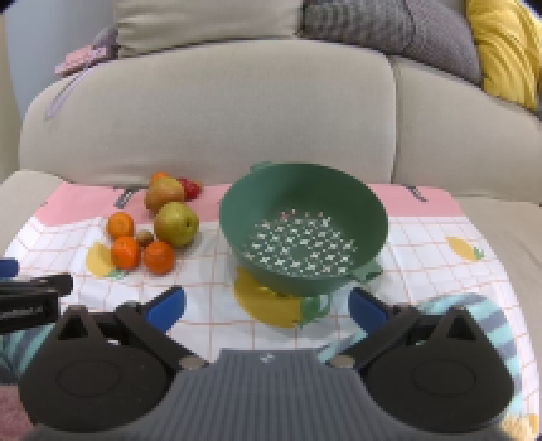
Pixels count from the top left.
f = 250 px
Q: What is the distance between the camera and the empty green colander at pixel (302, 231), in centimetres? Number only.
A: 38.1
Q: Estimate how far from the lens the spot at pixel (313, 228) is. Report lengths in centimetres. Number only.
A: 38.4
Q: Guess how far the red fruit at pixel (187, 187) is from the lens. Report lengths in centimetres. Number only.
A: 44.3
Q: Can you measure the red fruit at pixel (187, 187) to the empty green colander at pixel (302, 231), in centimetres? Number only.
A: 22.0
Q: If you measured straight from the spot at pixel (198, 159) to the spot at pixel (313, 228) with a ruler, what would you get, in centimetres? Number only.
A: 25.7
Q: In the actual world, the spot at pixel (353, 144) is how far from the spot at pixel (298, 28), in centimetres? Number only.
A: 29.7
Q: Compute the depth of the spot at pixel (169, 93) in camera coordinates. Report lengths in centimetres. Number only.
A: 41.7
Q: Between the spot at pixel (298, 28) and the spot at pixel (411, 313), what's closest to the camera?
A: spot at pixel (411, 313)
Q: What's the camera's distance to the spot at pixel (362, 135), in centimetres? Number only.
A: 45.7
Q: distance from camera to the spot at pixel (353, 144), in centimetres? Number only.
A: 46.4
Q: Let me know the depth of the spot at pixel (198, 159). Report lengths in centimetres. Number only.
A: 47.0
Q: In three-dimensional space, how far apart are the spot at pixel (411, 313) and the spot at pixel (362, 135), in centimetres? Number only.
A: 45.5
